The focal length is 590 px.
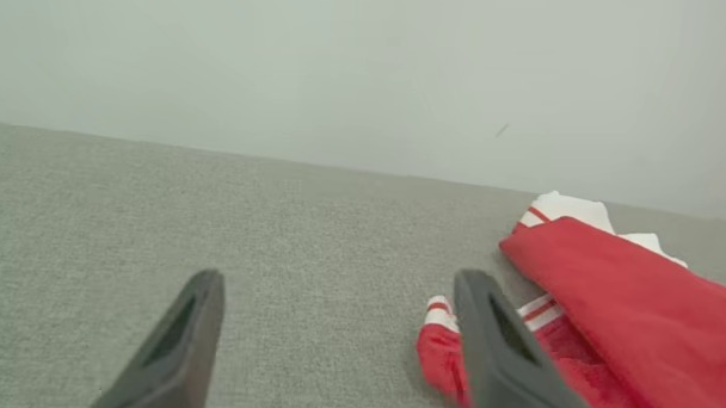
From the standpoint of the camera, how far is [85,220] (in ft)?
0.870

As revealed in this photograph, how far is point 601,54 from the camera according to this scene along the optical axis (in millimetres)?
581

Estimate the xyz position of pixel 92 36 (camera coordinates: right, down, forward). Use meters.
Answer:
(-0.229, -0.142, 0.482)

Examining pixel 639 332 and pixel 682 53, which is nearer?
pixel 639 332

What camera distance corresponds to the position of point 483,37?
0.550 metres

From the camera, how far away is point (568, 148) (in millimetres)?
620

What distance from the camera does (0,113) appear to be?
1.617 ft

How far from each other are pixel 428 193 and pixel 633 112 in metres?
0.335

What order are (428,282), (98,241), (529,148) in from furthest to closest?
(529,148) → (428,282) → (98,241)

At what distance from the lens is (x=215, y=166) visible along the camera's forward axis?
357mm

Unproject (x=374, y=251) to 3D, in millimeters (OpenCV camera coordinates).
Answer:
(5, 24, 296)

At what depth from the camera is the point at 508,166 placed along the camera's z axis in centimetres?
61.8

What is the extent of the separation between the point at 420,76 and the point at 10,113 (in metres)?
0.370

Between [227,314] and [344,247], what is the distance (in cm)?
8.2

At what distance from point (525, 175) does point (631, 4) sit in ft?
0.614

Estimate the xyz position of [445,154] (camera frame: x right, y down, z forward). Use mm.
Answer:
(81, -49, 597)

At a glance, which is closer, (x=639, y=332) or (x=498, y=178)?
(x=639, y=332)

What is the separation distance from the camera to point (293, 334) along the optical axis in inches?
8.90

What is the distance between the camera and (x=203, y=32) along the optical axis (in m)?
0.499

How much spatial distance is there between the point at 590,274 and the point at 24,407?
9.00 inches

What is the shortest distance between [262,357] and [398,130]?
0.392 m

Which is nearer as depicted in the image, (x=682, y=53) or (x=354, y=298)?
(x=354, y=298)

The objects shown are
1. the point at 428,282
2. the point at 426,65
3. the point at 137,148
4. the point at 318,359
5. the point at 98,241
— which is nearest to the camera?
the point at 318,359
